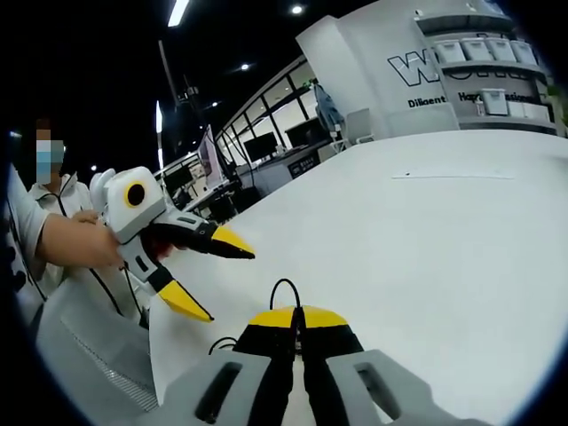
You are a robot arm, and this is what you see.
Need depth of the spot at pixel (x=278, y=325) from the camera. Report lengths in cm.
That's 7.9 centimetres.

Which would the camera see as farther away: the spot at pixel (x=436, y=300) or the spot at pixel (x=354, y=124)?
It would be the spot at pixel (x=354, y=124).

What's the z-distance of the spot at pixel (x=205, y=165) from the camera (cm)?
Maybe 86.1 centimetres.

